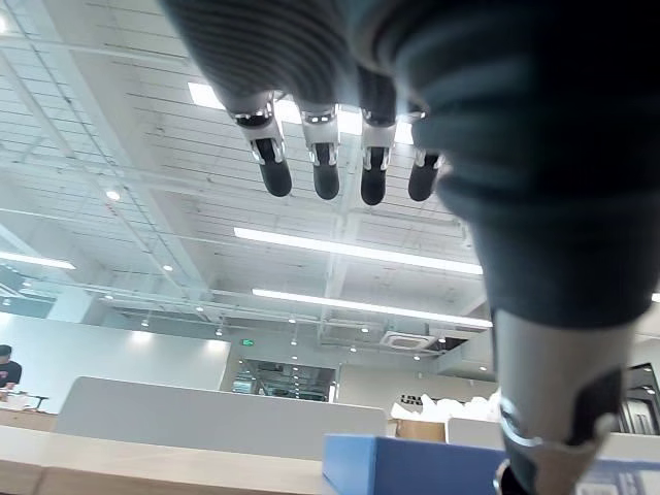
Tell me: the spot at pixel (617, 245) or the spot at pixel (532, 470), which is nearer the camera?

spot at pixel (617, 245)

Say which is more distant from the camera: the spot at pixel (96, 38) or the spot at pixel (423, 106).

spot at pixel (96, 38)

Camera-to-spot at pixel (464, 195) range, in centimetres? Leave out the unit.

6.1

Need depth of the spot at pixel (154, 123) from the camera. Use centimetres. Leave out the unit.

222.0

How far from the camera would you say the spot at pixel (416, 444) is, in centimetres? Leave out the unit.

14.3

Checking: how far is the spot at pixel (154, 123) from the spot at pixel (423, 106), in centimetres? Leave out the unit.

267.7

